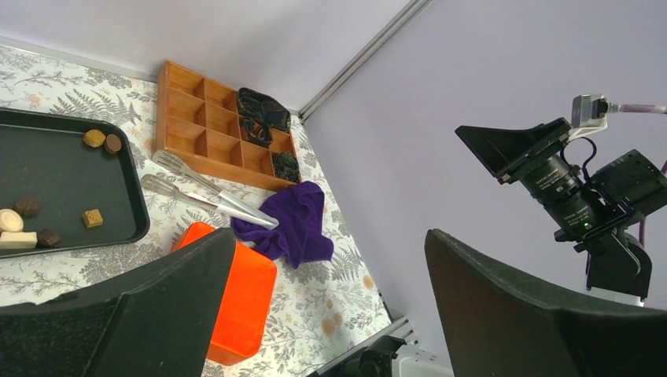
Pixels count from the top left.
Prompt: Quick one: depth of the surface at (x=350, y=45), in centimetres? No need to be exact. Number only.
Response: 98

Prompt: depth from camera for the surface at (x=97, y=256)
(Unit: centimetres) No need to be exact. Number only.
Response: 51

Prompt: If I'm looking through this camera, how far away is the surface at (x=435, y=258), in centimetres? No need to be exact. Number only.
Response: 14

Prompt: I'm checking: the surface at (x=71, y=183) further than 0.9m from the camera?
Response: No

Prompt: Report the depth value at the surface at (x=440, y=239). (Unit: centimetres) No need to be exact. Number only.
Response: 13

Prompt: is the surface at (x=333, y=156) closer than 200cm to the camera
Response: Yes

